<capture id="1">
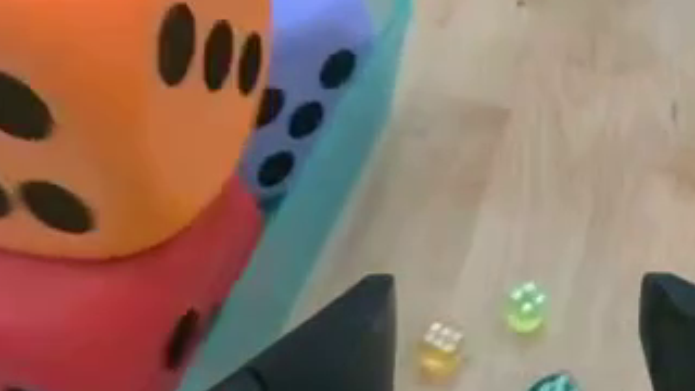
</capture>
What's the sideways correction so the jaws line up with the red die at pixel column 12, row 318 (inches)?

Something like 4.3 in left.

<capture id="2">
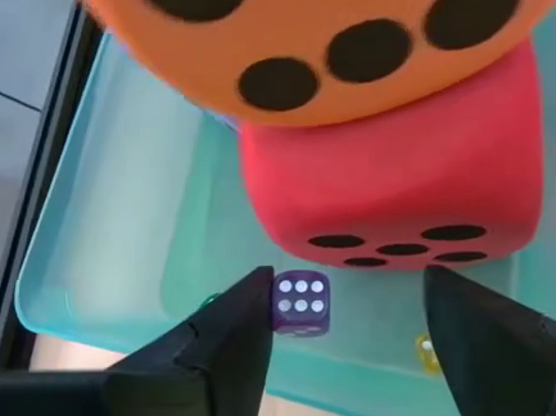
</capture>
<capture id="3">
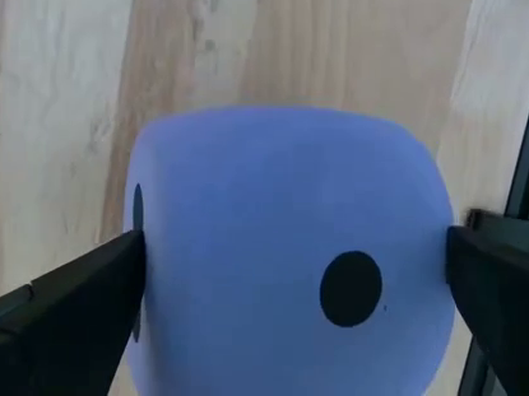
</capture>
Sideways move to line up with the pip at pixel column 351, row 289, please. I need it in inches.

Probably 0.5 in right.

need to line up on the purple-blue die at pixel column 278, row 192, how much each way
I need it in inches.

It needs 0.2 in left and 0.8 in up.

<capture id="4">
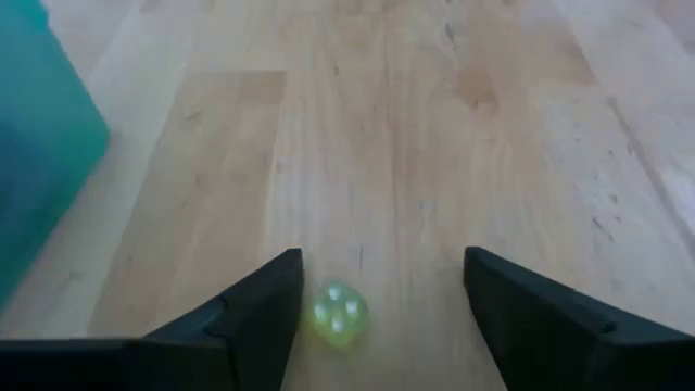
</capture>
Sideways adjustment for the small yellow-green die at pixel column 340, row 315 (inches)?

0.5 in left, approximately.

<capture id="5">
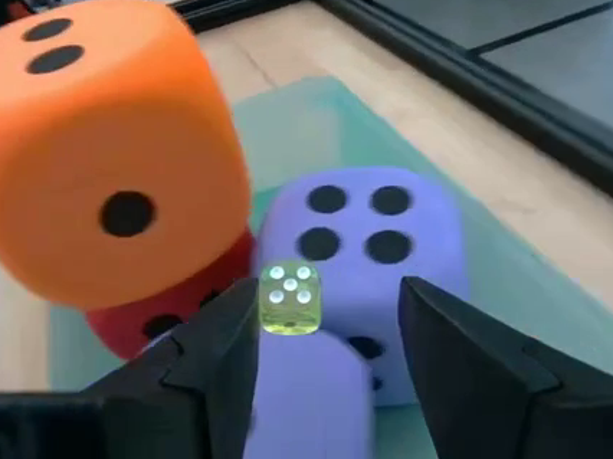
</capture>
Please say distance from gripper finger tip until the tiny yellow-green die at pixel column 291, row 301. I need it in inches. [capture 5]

The gap is 0.4 in.

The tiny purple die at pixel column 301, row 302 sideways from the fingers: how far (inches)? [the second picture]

Close to 0.5 in left.

